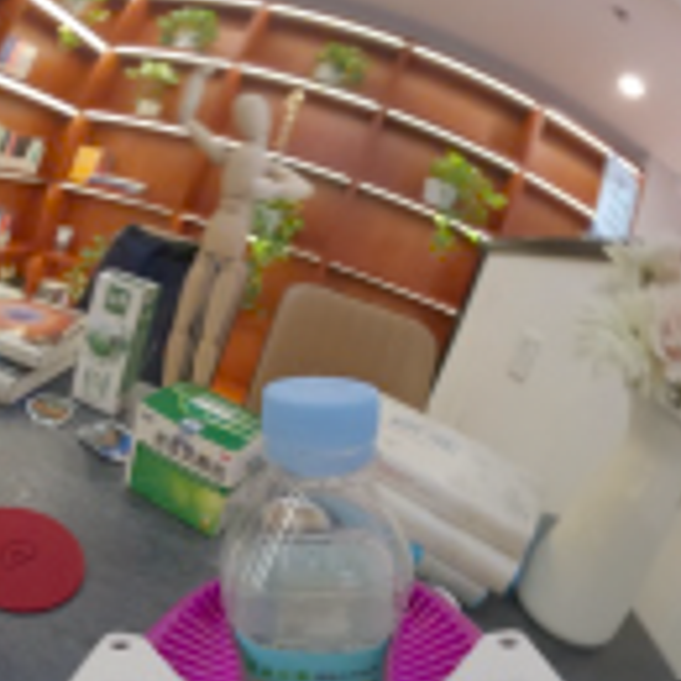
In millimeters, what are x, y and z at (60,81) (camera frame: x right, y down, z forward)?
(-1546, -1552, 1922)

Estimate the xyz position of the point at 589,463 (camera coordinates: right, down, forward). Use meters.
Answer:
(0.355, 0.163, 0.560)

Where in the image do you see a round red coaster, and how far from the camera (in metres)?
(23,563), 0.191 metres

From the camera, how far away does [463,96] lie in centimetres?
227.5

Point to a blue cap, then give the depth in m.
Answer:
(322, 421), 0.091 m

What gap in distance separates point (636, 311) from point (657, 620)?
1.099 ft

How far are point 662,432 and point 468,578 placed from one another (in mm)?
191

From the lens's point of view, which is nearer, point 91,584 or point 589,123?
point 91,584

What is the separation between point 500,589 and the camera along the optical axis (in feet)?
0.968

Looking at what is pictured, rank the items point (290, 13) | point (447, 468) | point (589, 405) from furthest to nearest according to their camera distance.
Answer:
point (290, 13) → point (589, 405) → point (447, 468)

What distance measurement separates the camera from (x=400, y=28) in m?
2.036

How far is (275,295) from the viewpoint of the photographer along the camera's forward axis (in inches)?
95.50

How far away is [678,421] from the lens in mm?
268

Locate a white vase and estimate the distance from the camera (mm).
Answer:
(620, 526), 289 mm

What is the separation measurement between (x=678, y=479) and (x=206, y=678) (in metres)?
0.361

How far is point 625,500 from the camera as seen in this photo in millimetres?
292

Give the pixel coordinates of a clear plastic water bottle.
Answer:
(311, 599)

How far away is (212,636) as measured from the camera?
0.090 m

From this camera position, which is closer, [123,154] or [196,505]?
[196,505]

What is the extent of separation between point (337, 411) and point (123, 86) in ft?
9.465

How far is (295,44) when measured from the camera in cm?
216.4
